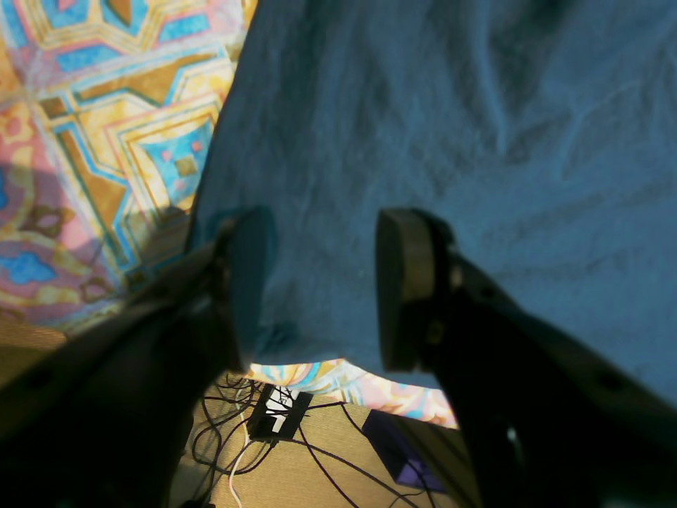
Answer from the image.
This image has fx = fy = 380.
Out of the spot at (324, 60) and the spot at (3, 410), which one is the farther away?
Looks like the spot at (324, 60).
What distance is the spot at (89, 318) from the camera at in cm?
Looks like 17.0 centimetres.
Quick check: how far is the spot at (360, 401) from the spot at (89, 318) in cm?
Estimated: 15.3 centimetres.
